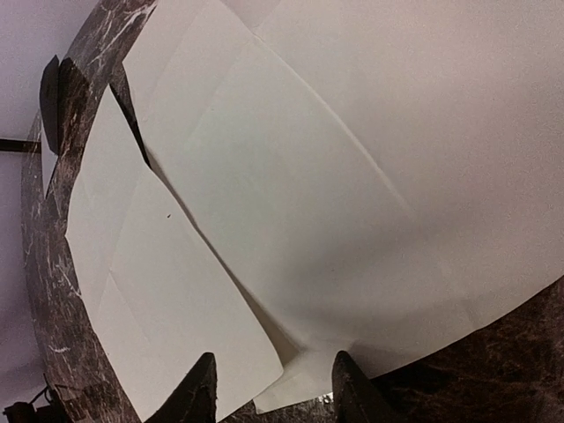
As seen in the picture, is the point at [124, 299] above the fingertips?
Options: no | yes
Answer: yes
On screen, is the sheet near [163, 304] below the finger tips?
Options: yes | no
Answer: no
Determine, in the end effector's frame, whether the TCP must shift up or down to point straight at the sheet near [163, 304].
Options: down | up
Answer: down
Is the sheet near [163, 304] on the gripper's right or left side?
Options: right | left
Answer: left
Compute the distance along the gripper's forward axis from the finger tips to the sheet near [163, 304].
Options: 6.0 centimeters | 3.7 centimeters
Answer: 6.0 centimeters
